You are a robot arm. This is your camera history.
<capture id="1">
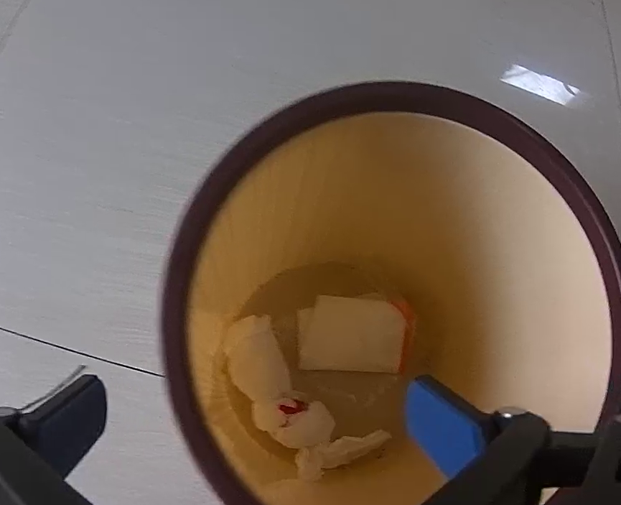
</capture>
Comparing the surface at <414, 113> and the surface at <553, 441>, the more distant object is the surface at <414, 113>.
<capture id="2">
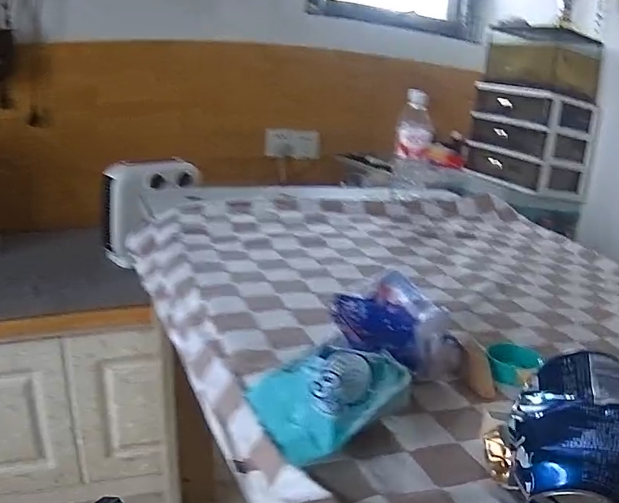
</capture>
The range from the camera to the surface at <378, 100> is 183.8 centimetres.
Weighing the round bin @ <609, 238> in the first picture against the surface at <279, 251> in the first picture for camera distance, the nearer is the round bin @ <609, 238> in the first picture.
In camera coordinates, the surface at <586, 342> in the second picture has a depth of 52.9 centimetres.
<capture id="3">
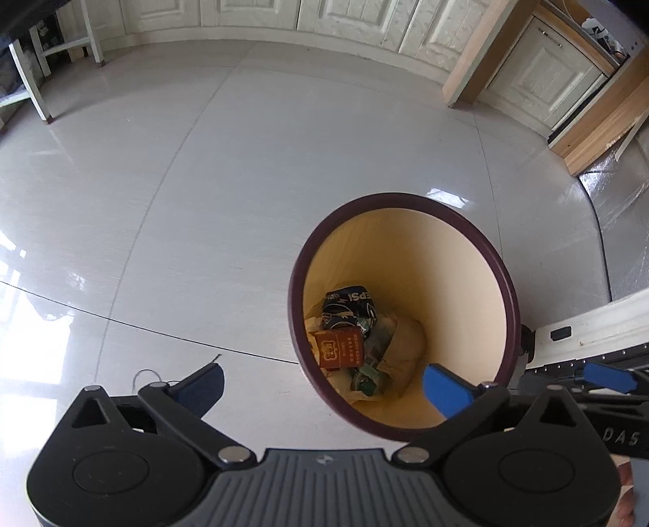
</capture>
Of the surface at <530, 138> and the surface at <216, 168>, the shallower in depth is the surface at <216, 168>.
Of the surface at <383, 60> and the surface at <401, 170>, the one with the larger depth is the surface at <383, 60>.
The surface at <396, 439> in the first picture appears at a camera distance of 44.1 centimetres.
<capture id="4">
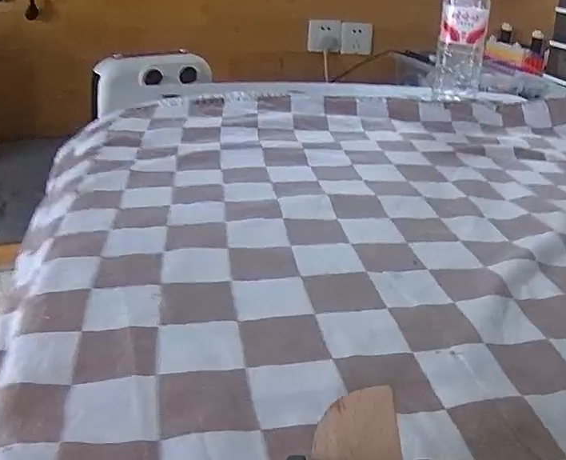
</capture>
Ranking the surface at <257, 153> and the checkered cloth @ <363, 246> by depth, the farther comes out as the surface at <257, 153>.
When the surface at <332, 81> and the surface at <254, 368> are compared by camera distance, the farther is the surface at <332, 81>.
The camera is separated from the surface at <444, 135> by 62.7 centimetres.
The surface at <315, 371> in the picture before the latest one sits 23.7 centimetres from the camera.
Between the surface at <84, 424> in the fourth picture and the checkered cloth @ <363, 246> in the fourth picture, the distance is 20.6 centimetres.
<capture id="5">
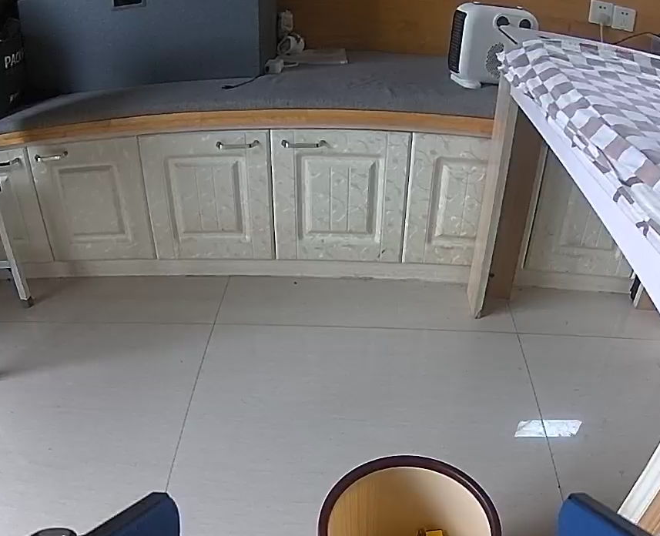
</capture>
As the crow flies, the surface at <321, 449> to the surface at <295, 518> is 17.1 centimetres.
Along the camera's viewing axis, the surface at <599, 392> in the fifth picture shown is 121.7 centimetres out.
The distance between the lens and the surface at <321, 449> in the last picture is 109.6 centimetres.
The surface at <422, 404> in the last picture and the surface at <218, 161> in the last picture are 76.7 centimetres apart.
